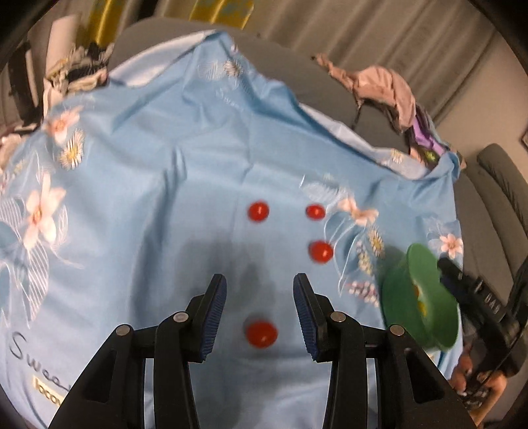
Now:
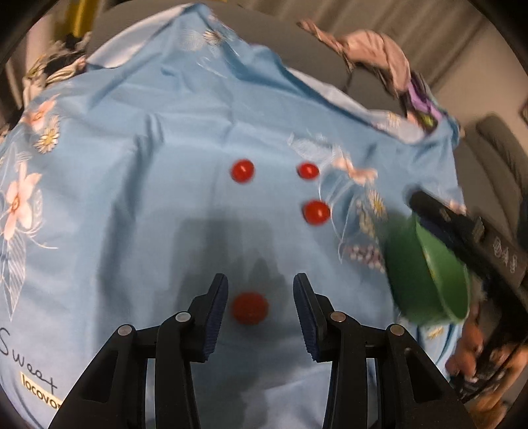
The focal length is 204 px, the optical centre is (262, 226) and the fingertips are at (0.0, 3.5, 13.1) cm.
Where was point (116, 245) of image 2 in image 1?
[147, 274]
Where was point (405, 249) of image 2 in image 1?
[400, 283]
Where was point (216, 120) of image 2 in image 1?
[234, 158]
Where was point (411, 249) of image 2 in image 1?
[405, 283]
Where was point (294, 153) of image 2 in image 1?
[304, 195]
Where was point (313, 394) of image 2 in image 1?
[311, 408]
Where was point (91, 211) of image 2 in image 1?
[120, 238]
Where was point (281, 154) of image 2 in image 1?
[293, 196]
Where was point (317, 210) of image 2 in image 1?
[323, 250]
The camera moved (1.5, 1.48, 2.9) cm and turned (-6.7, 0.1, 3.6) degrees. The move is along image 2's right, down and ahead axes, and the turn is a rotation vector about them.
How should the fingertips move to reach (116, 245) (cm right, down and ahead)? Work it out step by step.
In image 1: (147, 274)
Lens distortion: too large to triangulate
Estimated depth ≈ 13.4 cm
Right of the camera ≈ -11.8 cm
Down from the camera ≈ 1.5 cm
From the fingertips = (right, down, depth) - fingertips = (-11.8, 1.5, 13.4) - (0.0, 3.5, 13.1) = (-11.8, -2.0, 0.3) cm
Between the fingers? no
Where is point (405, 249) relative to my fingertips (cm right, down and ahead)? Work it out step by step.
In image 1: (400, 283)
Lens distortion: too large to triangulate
Estimated depth ≈ 21.9 cm
Right of the camera ≈ 18.7 cm
Down from the camera ≈ 3.0 cm
From the fingertips = (right, down, depth) - fingertips = (18.7, 3.0, 21.9) - (0.0, 3.5, 13.1) = (18.7, -0.5, 8.8) cm
Between the fingers? no
